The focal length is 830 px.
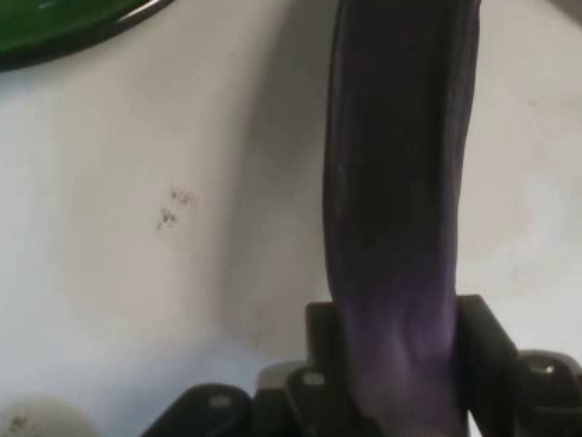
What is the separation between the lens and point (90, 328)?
0.233 meters

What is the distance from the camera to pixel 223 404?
0.134 metres

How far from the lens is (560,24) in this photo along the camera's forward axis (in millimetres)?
296

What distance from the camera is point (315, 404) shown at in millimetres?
124

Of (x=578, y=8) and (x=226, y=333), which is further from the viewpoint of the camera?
(x=578, y=8)

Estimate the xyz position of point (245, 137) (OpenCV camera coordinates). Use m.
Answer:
(-0.014, -0.025, 0.258)

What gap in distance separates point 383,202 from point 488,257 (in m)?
0.097

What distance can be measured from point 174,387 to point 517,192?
12.7 cm

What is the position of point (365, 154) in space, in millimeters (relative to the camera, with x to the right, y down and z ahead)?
(17, -14, 187)

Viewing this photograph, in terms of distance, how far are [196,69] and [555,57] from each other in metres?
0.124

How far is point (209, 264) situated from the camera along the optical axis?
0.246m

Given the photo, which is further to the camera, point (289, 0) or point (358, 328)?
point (289, 0)

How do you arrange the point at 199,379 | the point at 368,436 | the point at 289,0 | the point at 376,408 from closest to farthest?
the point at 368,436
the point at 376,408
the point at 199,379
the point at 289,0

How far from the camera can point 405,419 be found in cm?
17.0

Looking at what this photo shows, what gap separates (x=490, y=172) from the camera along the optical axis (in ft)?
0.907

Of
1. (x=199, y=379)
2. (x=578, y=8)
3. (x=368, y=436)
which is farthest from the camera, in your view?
(x=578, y=8)

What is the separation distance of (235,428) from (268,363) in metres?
0.114

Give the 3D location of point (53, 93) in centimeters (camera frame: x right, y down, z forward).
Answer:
(-7.1, -3.7, 24.6)

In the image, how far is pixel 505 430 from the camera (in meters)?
0.149

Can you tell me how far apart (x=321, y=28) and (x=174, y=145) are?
0.064 meters

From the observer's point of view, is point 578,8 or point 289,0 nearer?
point 289,0

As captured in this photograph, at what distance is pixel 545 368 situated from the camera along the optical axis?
140 mm

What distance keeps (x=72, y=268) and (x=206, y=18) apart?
9.0 centimetres
